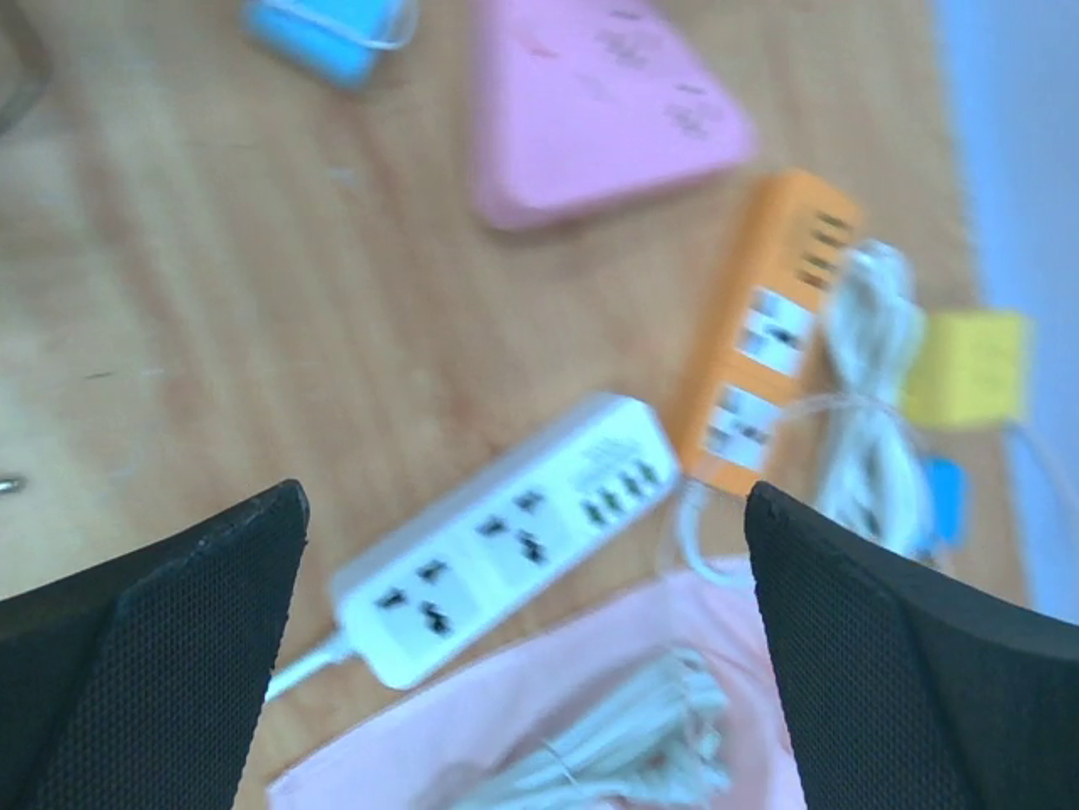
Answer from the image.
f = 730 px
If I poke the teal charger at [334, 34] on its right side, will it slide toward the centre of the photo? Answer: no
Nudge the socket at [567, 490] a little leftward in the picture: are the teal charger and the socket then further apart or closer together? Answer: closer together
Picture a shutter sliding down over the image from the top. Which gets covered first: the teal charger or the socket? Answer: the teal charger
